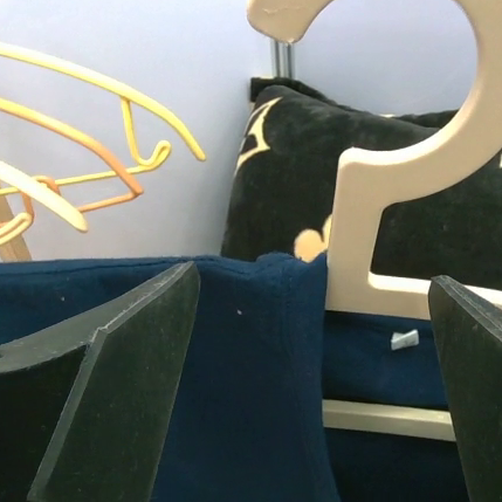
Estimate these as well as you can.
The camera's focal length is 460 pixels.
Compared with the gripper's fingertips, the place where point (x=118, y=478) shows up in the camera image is lower.
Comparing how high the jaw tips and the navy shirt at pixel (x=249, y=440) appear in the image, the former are higher.
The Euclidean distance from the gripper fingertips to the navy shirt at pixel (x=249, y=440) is 8.6 cm.
